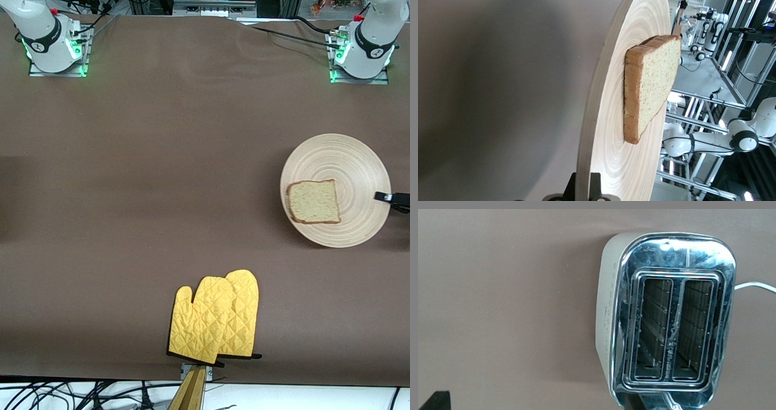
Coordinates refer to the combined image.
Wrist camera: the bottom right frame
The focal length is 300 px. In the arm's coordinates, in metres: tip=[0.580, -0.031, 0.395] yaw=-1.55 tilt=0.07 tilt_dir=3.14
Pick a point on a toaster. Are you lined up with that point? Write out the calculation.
Toaster: at (667, 322)
Spot straight below the gripper: (552, 285)
Error right in the picture ≈ 0.155 m
Error up in the picture ≈ -0.023 m
Picture right, in the arm's axes = (cos(yaw), sin(yaw)) = (cos(-1.55), sin(-1.55)) = (0.021, -1.000)
Picture up, in the arm's axes = (-sin(yaw), cos(yaw)) = (1.000, 0.021)
Move = error right × picture right + error up × picture up = 0.155 × (0.021, -1.000) + (-0.023) × (1.000, 0.021) = (-0.020, -0.155) m
Goal = tip + move = (0.580, -0.031) + (-0.020, -0.155) = (0.560, -0.186) m
Distance to move = √((-0.020)² + (-0.155)²) = 0.156 m
Lined up (within 0.02 m)? 0.156 ≥ 0.02, so no
